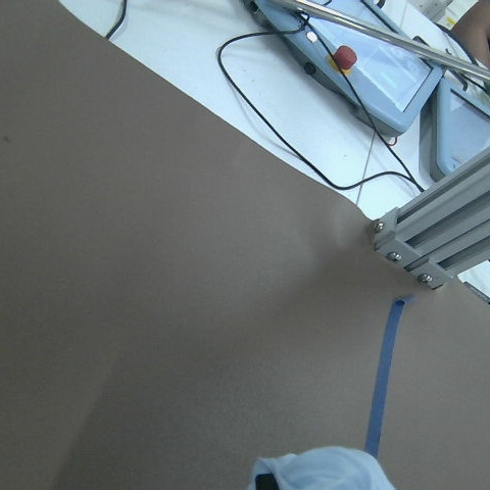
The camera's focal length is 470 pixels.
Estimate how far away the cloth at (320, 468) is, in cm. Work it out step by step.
True size ~ 4.9 cm
Endpoints: (253, 468), (381, 468)
Apparent size = 381 - 253 = 128 px
Distance from the camera = focal length * true size / apparent size = 470 * 4.9 / 128 = 18.0 cm
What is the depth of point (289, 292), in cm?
31.1
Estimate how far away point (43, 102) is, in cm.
28.9
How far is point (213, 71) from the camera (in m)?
0.539
